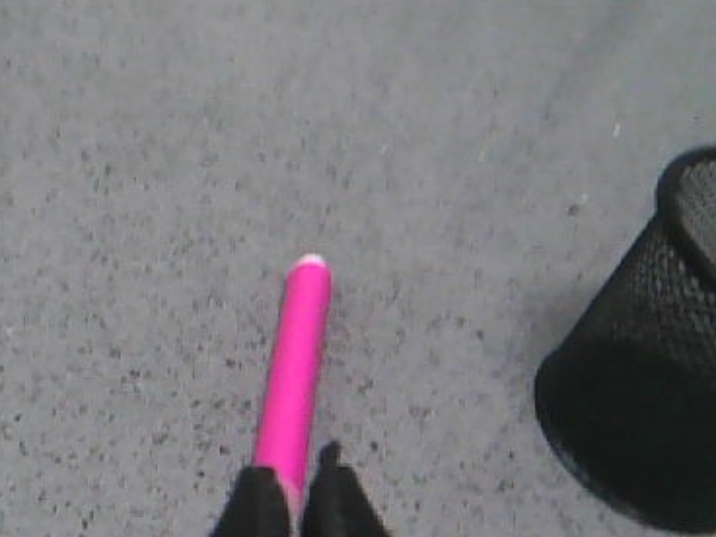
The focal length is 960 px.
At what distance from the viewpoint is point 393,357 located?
13.26 inches

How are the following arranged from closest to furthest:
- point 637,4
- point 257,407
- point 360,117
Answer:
point 257,407
point 360,117
point 637,4

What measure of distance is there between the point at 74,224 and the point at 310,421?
0.368ft

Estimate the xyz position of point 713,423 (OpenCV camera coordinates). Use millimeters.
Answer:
(103, 45, 289)

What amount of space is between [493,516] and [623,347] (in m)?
0.07

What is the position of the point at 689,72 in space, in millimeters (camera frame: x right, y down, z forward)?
(190, -112, 566)

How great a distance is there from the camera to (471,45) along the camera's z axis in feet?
1.68

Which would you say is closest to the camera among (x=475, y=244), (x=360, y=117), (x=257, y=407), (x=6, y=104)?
(x=257, y=407)

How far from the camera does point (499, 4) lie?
1.827 feet

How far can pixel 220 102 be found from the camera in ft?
1.34

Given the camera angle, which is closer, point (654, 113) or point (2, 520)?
point (2, 520)

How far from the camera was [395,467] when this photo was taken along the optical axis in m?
0.30

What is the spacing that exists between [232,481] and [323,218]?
0.420ft

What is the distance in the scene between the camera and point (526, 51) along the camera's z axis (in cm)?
52.5

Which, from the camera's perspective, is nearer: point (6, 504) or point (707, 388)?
point (6, 504)

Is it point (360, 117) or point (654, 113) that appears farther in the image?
point (654, 113)

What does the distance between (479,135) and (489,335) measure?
0.419 ft

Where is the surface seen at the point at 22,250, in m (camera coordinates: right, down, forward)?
(-0.113, -0.006, 0.317)

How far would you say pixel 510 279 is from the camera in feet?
1.26

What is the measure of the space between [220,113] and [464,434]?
0.567ft

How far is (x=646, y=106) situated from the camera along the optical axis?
0.52m

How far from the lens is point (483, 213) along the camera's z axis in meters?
0.41
